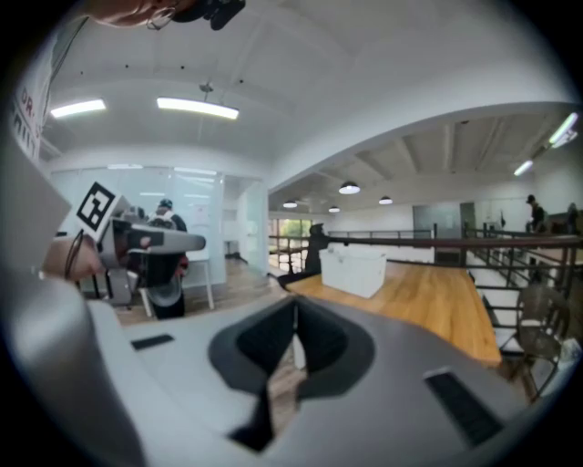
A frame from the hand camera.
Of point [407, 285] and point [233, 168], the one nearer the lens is point [407, 285].
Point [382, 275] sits 68 cm from the camera.
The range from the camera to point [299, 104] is 227 cm.
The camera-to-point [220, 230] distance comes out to 260 cm.
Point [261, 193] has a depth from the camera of 315 cm.
